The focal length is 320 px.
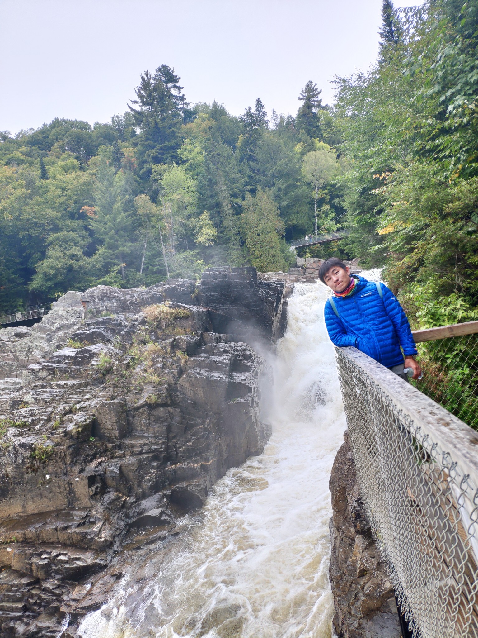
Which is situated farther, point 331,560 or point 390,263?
point 390,263

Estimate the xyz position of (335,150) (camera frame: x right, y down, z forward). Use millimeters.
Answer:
(10986, -19124, 36625)

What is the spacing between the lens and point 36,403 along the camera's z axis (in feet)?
29.2

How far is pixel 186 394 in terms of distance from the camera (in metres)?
10.1

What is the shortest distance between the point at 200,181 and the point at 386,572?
30.6 meters

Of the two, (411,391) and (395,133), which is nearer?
(411,391)

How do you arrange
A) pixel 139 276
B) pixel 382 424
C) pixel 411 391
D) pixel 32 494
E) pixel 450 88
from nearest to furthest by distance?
pixel 411 391 < pixel 382 424 < pixel 450 88 < pixel 32 494 < pixel 139 276

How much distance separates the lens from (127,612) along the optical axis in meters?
5.76

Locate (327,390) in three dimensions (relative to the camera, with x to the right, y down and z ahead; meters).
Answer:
(3.47, 2.80, 12.67)

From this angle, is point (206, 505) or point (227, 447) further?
point (227, 447)

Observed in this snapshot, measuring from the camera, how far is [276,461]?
9922 millimetres

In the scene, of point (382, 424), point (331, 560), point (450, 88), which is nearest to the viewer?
point (382, 424)

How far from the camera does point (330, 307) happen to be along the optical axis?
3.01 meters

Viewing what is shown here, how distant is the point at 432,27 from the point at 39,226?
1120 inches

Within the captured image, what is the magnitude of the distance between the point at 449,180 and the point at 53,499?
11.2 meters

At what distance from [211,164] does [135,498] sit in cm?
2785

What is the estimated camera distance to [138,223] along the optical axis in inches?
1131

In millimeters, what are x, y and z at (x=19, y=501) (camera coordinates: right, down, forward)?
(-5237, 4360, 7695)

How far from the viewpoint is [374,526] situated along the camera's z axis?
2.90 m

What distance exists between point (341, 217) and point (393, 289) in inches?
986

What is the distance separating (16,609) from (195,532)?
11.8 feet

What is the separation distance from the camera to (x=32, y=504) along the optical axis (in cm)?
771

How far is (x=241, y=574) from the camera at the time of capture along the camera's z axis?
6043 mm
